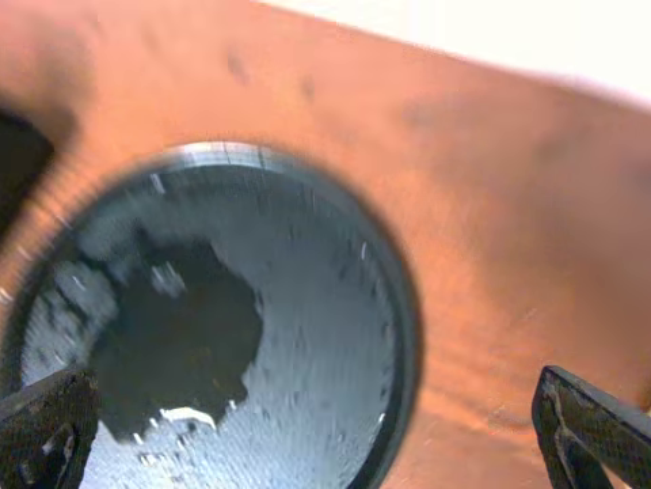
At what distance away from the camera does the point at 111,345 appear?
39.6 cm

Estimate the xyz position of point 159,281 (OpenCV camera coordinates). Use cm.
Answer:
(-15.8, 3.5, 41.1)

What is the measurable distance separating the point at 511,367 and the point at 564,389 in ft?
1.013

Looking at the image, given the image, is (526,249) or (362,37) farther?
(362,37)

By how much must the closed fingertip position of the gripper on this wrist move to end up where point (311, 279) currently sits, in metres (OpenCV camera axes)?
(-0.010, -0.003, 0.305)

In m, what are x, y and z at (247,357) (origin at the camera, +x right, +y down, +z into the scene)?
(-0.069, 0.099, 0.384)

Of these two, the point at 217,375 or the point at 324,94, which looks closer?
the point at 217,375

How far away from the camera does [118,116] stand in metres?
0.474

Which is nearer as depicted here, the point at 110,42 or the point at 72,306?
the point at 72,306

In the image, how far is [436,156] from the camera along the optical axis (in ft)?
1.408

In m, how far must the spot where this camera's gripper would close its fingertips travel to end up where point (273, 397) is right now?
0.296

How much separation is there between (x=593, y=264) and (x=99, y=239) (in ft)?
1.506

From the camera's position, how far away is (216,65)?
483mm

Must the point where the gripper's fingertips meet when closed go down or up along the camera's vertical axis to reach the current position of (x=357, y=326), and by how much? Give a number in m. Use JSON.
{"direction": "down", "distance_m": 0.037}

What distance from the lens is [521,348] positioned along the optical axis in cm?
37.1

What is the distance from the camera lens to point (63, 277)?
420 mm

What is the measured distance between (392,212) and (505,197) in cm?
10.4

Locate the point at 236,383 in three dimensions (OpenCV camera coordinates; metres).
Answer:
(-0.077, 0.120, 0.378)

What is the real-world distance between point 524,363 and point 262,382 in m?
0.219

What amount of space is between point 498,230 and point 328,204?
15.6 centimetres

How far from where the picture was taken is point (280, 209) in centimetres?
42.2

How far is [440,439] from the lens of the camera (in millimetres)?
355

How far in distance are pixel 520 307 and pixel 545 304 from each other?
2.2cm

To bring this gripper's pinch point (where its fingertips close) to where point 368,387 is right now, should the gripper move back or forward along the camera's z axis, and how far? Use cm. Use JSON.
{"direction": "forward", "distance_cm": 27.4}

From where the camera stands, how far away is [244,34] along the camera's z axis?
1.617 ft
